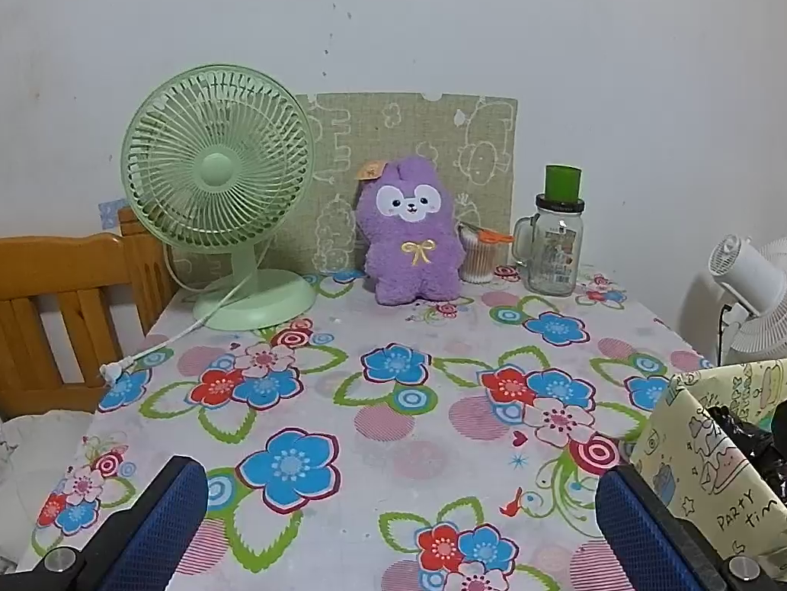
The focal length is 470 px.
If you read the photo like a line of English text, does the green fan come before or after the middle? before
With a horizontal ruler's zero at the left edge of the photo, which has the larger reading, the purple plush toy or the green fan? the purple plush toy
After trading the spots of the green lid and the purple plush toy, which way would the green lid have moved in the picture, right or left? left
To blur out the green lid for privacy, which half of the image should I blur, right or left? right
